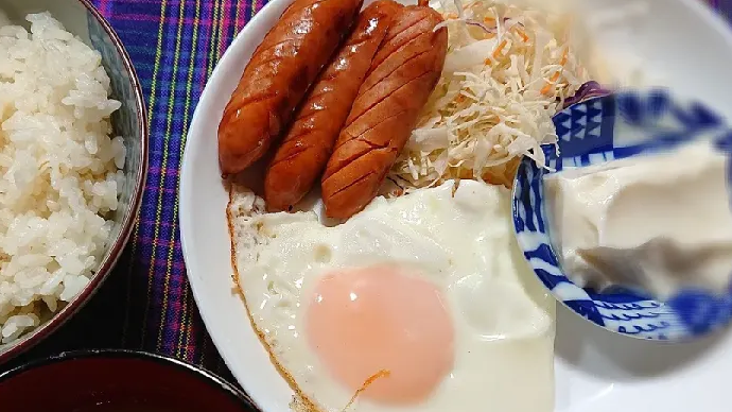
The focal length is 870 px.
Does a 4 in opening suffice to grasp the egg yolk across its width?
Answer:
Yes
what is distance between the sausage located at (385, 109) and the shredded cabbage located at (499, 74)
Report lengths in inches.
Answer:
2.2
